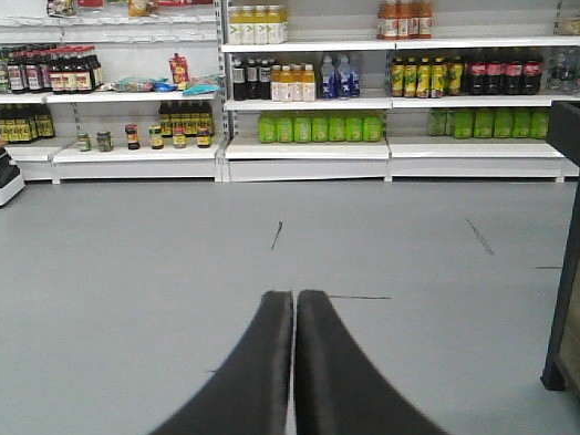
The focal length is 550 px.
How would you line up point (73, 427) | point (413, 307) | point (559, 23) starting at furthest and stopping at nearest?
point (559, 23) → point (413, 307) → point (73, 427)

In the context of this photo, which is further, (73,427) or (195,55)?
(195,55)

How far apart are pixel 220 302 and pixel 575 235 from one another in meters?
1.090

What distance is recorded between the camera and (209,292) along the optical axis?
6.298 ft

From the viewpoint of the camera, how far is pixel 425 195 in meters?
2.727

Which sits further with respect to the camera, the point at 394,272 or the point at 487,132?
the point at 487,132

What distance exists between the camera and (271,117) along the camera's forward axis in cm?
302.2

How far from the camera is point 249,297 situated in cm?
189.1

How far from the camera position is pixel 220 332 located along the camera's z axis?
5.604 feet

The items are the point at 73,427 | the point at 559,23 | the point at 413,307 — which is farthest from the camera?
the point at 559,23

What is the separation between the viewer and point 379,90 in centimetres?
310.0

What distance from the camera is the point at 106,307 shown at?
185.3 cm

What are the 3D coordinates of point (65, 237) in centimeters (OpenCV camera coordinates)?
(-96.1, 8.4, 237.6)

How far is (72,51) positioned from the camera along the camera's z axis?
296.0 cm

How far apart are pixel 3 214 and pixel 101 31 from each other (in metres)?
1.160

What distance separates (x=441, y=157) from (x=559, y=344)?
5.330 feet

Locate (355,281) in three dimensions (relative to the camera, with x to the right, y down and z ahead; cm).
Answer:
(23.3, 23.0, 196.9)

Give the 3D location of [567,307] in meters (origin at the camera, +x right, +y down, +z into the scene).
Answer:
(0.693, 0.224, 1.390)

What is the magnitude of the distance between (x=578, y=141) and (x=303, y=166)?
1880 mm

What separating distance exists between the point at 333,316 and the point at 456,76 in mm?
2978

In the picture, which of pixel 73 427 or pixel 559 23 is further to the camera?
pixel 559 23

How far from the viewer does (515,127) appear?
9.822 feet

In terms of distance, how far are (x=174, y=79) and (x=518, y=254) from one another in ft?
6.754
